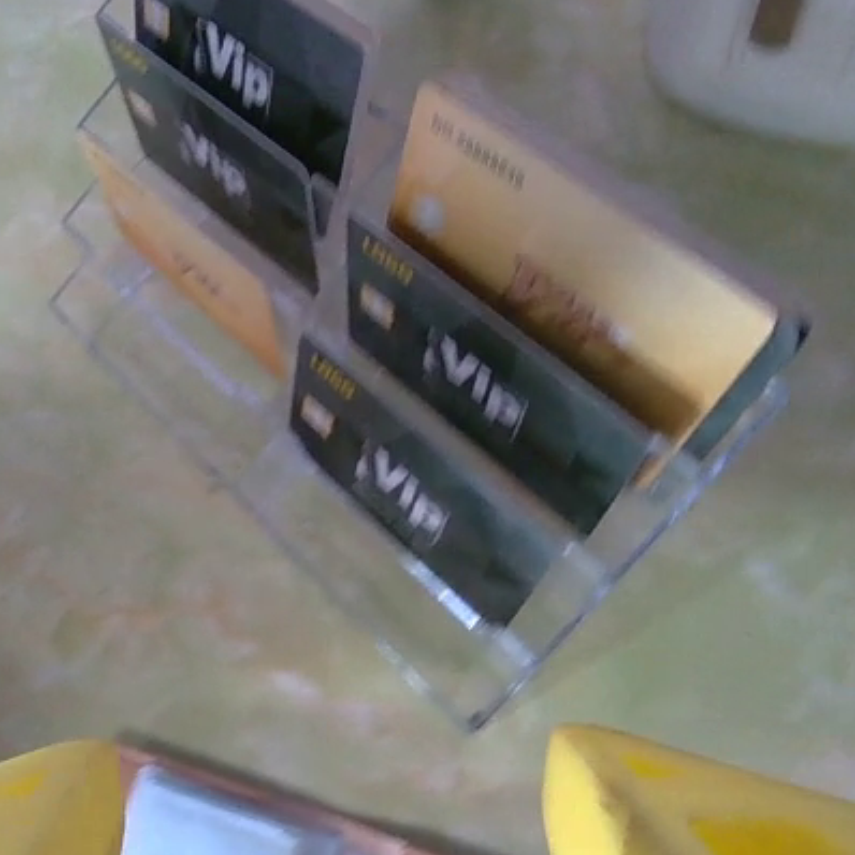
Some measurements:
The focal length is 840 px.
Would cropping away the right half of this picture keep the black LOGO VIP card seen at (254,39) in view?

yes

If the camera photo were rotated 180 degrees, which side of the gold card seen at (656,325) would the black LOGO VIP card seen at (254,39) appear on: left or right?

right

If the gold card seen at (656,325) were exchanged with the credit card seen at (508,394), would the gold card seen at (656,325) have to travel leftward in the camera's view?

yes

